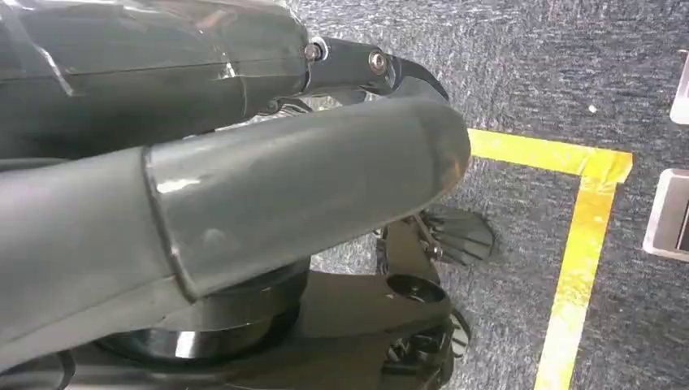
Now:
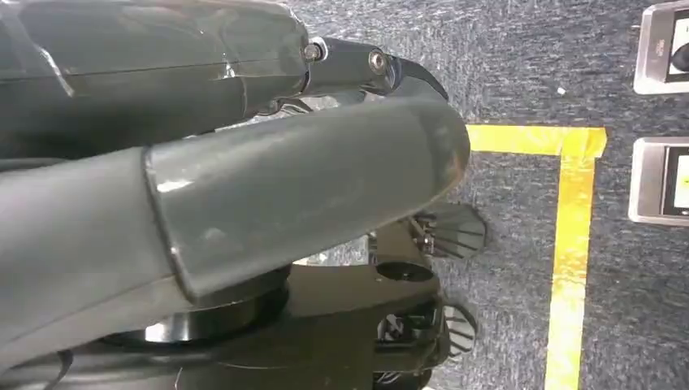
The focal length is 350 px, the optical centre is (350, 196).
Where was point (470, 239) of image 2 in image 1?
[476, 248]
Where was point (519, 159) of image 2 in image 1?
[538, 174]
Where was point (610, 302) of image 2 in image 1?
[610, 329]
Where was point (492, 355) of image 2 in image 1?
[482, 364]
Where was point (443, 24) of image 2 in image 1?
[477, 23]
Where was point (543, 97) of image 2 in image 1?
[572, 112]
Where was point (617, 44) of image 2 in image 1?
[660, 67]
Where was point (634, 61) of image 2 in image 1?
[675, 87]
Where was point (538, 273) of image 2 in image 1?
[540, 290]
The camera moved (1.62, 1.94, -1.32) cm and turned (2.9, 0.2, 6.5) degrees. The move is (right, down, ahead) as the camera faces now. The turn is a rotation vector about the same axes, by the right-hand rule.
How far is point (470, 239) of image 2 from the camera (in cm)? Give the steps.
Match in image 1: (476, 248)
Lens distortion: small
Corrected for the turn = (476, 248) rotated by (-2.9, -0.2, -6.5) degrees = (482, 251)
Parallax in x = 482 - 470 = 12 px
Pixels from centre = 482 - 350 = 132 px
Depth = (focal length · move right - pixels from centre · move ahead) / parallax = (350 · 1.62 - 132 · (-1.32)) / 12 = (567 - (-174.24)) / 12 = 741.24 / 12 = 61.8 cm
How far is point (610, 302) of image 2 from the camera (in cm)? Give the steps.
Match in image 1: (610, 329)
Lens distortion: small
Corrected for the turn = (610, 329) rotated by (-2.9, -0.2, -6.5) degrees = (628, 318)
Parallax in x = 628 - 610 = 18 px
Pixels from centre = 628 - 350 = 278 px
Depth = (focal length · move right - pixels from centre · move ahead) / parallax = (350 · 1.62 - 278 · (-1.32)) / 18 = (567 - (-366.96)) / 18 = 933.96 / 18 = 51.9 cm
